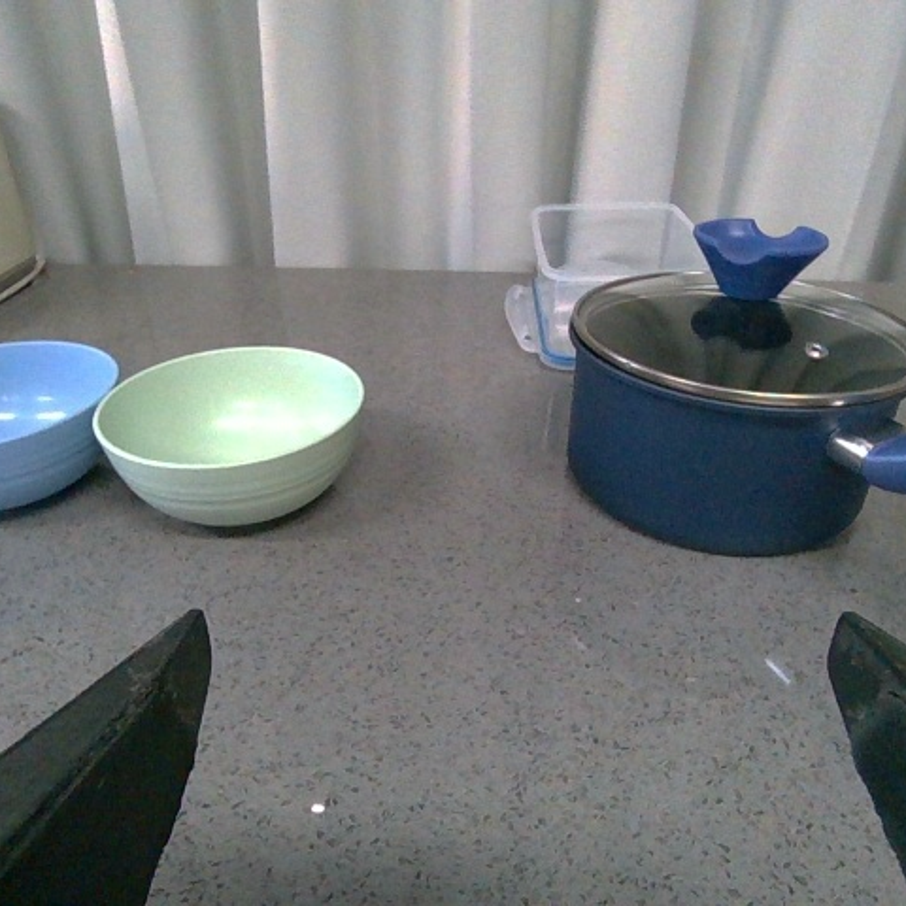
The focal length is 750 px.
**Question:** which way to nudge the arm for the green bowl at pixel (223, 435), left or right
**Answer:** My answer: left.

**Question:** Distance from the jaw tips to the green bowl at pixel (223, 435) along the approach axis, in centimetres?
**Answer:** 31.0 cm in the pointing direction.

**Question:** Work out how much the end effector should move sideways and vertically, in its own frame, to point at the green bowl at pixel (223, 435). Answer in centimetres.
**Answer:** Move 13.8 cm to the left and 13.6 cm down.

